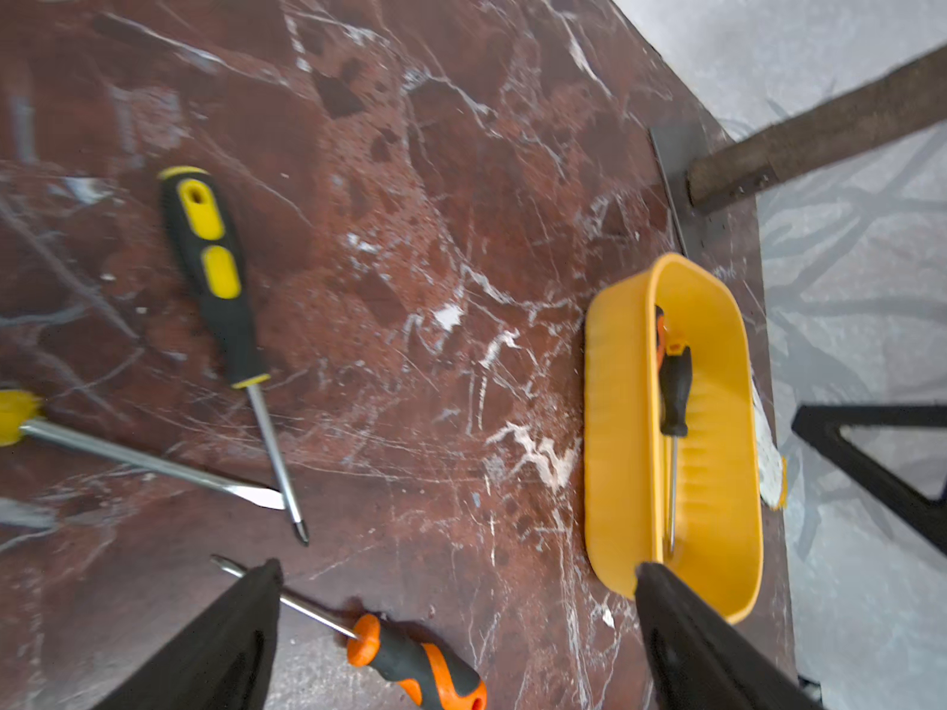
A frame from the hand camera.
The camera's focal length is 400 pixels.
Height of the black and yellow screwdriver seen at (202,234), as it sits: 2.5 centimeters.
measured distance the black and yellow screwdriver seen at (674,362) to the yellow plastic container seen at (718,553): 15.7 centimeters.
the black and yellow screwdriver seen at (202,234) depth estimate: 15.6 centimeters.
